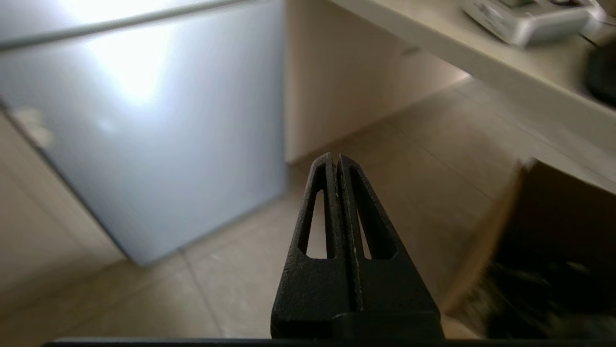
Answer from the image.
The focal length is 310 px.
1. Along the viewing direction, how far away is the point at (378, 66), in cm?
130.0 centimetres
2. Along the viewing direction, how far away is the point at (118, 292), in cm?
102.8 centimetres
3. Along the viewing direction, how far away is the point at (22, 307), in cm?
97.7 centimetres
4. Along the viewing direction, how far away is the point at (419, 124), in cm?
167.1 centimetres
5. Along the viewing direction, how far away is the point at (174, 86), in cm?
73.7 centimetres
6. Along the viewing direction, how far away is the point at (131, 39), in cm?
62.5 centimetres
